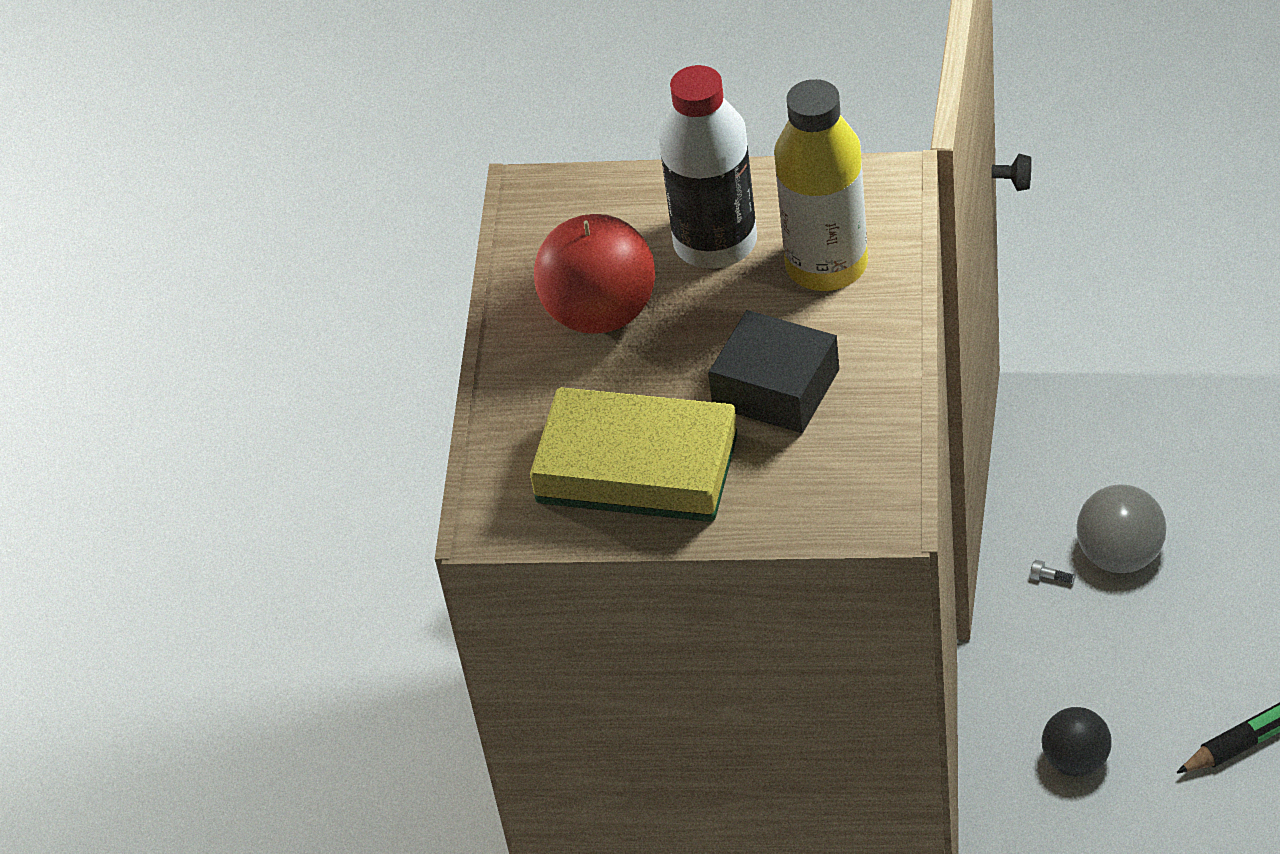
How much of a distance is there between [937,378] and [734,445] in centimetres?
12.7

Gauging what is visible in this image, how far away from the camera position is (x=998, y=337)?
234.9 cm

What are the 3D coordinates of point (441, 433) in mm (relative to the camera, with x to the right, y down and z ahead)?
(-161, 5, 2409)

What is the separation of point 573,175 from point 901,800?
1.431 feet

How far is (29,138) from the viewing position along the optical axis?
2695 millimetres

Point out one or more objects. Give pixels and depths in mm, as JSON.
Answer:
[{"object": "block", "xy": [774, 370], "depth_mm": 1689}, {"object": "bolt", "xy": [1050, 573], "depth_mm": 2238}]

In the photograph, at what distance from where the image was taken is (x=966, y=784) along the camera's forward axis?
2135 mm

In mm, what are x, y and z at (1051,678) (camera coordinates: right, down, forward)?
(303, 185, 2188)

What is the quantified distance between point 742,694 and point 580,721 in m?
0.102

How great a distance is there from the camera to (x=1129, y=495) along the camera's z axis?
2208 millimetres

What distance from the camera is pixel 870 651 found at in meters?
1.698

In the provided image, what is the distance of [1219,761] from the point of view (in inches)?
83.16

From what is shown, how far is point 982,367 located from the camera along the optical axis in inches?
86.25

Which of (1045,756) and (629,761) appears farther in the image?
(1045,756)

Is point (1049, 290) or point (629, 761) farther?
point (1049, 290)

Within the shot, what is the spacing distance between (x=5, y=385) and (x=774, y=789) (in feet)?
3.133

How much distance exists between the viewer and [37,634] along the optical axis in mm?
2316
